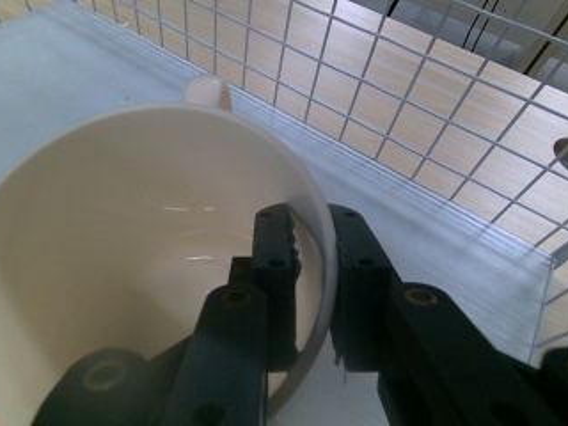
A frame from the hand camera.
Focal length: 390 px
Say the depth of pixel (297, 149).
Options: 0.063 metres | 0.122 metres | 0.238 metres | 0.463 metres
0.238 metres
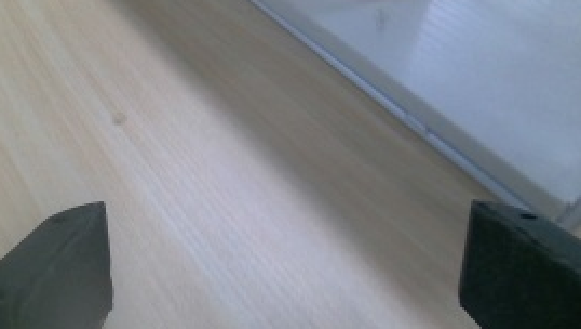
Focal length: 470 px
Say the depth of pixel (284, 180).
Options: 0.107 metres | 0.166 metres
0.166 metres
